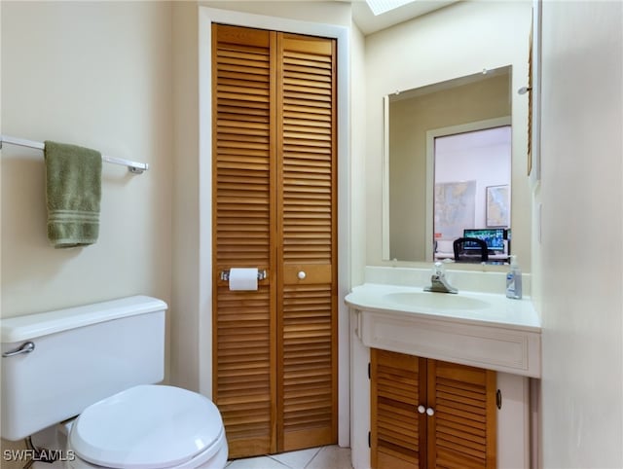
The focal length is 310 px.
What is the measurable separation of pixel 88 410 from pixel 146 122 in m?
1.17

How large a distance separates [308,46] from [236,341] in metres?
1.48

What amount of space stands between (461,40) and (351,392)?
1865 mm

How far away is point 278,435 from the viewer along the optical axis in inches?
60.0

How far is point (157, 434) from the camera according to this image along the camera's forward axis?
3.01ft

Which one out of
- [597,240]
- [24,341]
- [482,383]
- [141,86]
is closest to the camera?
[597,240]

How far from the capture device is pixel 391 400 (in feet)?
4.30

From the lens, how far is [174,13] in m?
1.54

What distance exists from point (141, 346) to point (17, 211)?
0.65m

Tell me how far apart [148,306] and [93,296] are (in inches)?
8.7

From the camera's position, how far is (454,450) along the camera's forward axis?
1.18 meters

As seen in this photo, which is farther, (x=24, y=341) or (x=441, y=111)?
(x=441, y=111)

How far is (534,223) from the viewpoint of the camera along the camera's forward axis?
1292 millimetres

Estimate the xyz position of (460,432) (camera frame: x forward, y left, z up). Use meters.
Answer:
(1.17, -0.56, -0.74)

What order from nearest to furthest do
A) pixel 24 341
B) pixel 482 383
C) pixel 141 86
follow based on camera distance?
pixel 24 341 → pixel 482 383 → pixel 141 86

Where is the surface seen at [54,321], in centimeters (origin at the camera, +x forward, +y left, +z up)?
(102, 84, -28)

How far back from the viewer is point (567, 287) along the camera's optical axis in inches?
26.6

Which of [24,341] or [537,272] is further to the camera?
[537,272]

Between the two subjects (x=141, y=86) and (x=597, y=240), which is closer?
(x=597, y=240)

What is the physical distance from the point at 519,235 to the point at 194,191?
1523 mm

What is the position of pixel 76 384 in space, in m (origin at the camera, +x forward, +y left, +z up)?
(1.06, 0.79, -0.51)

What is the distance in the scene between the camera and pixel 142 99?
1438 mm

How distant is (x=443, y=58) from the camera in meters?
1.66
